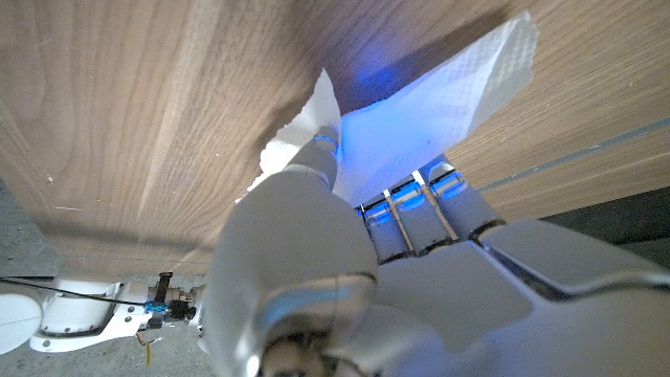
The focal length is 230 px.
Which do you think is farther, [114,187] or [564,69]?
[114,187]

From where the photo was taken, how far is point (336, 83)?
0.156m

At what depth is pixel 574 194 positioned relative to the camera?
14.59 inches

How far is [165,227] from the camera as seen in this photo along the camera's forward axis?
376mm

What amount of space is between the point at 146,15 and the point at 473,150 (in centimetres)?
26.9

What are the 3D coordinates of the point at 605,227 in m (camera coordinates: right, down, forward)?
(0.537, 0.051, 0.462)

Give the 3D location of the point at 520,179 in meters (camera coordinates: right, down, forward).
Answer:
(0.246, -0.025, 0.309)

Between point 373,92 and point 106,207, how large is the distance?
0.358 metres

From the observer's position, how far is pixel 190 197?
28.8 cm

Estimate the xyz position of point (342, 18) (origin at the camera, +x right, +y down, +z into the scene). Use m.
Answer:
(0.003, -0.087, 0.121)

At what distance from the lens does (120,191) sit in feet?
0.862

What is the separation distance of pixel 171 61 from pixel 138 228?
0.344m

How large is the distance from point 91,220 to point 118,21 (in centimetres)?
33.8

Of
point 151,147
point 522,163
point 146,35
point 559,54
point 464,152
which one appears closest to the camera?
point 146,35

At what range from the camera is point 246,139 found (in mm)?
200

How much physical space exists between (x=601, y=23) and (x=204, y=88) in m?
0.241

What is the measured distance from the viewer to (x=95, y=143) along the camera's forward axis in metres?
0.192

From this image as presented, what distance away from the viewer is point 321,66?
14.4 cm

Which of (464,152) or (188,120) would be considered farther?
(464,152)

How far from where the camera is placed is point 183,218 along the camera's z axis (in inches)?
13.58

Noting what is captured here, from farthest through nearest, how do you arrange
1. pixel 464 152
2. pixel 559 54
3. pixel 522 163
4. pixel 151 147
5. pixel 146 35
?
1. pixel 522 163
2. pixel 464 152
3. pixel 151 147
4. pixel 559 54
5. pixel 146 35

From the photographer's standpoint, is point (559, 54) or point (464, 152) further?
point (464, 152)

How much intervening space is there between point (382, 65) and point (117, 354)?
3.101ft
